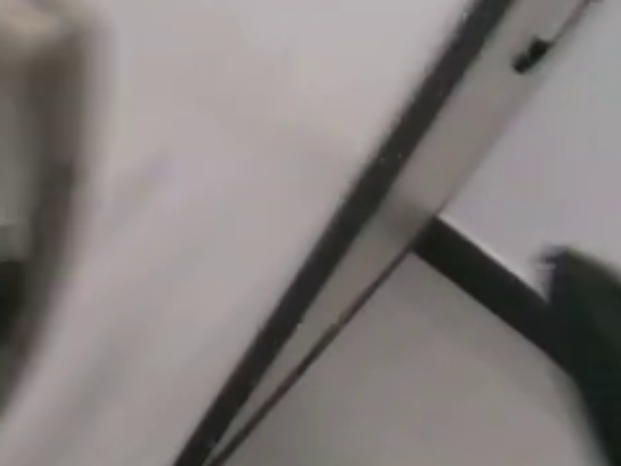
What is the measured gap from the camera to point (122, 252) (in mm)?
257

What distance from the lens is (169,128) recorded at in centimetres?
23.0

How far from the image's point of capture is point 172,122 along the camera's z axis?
0.231 m

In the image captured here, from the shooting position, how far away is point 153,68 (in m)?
0.201

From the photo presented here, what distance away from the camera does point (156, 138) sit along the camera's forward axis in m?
0.226

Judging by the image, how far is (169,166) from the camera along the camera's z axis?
0.247 metres

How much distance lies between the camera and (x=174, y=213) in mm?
278

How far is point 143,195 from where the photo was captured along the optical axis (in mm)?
243
